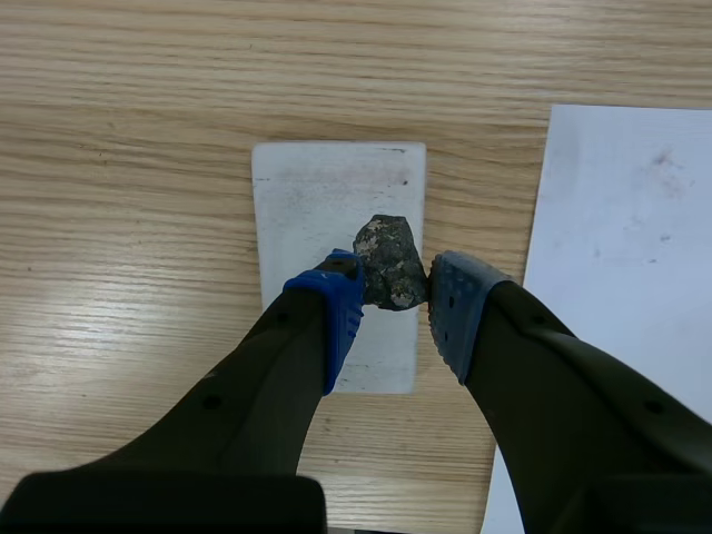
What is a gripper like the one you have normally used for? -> Grasping and holding objects
Would you say the white streak plate at pixel 317,195 lies more than 9 centimetres from where the camera is? Return a boolean. -> true
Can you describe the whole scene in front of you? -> My two gripper fingers, black with blue tips, are holding a dark, rough, speckled stone. Below it, a white rectangular plate with a few dark marks lies on a light wood-grain surface. A larger white sheet with some faint smudges lies to the right.
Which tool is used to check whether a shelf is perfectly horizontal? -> A spirit level
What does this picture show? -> It shows a gripper with blue fingertips holding a dark, rough stone above a white plate on a wood-grain surface.
